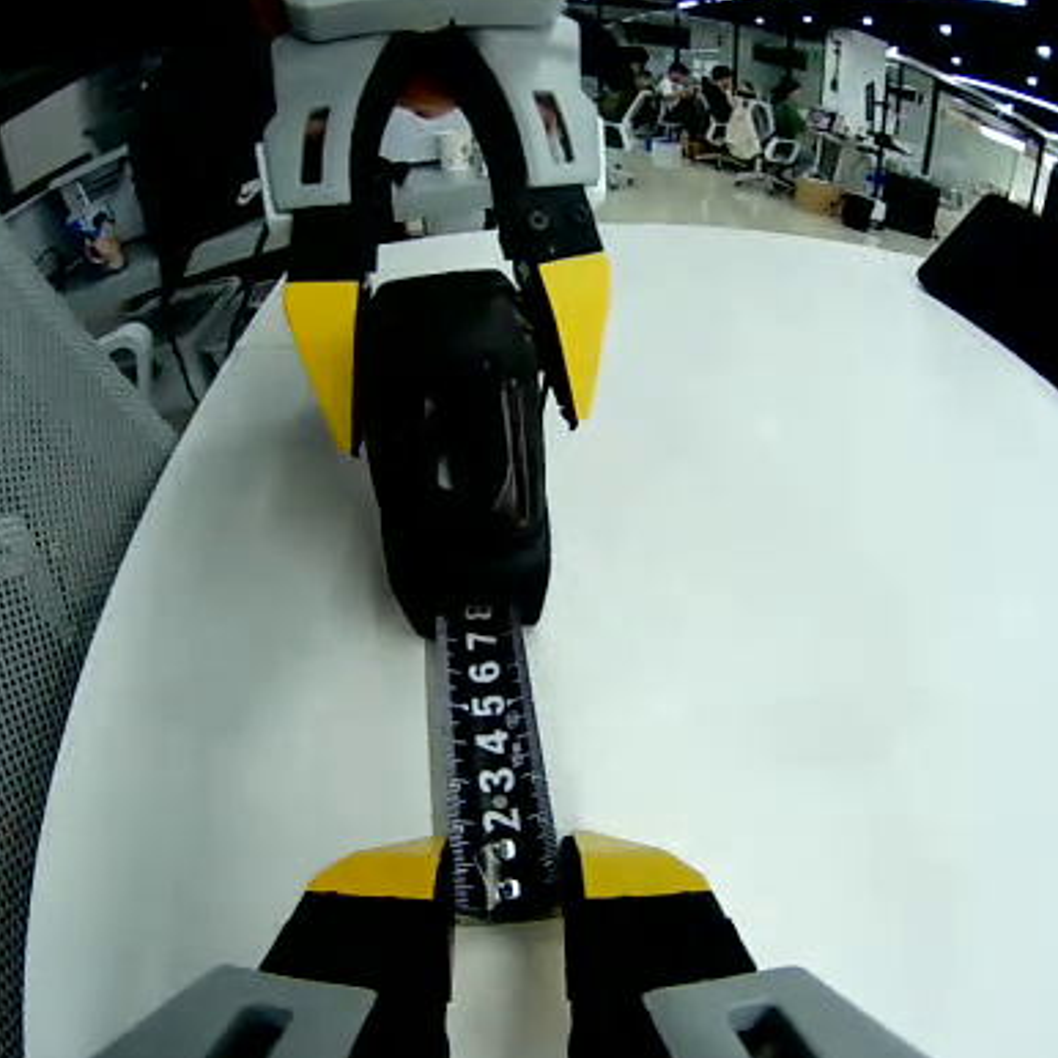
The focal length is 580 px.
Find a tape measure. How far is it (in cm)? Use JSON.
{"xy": [502, 837], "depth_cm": 12.0}
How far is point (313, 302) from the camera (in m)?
0.134
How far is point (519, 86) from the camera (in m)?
0.118
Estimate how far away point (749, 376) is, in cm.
25.8
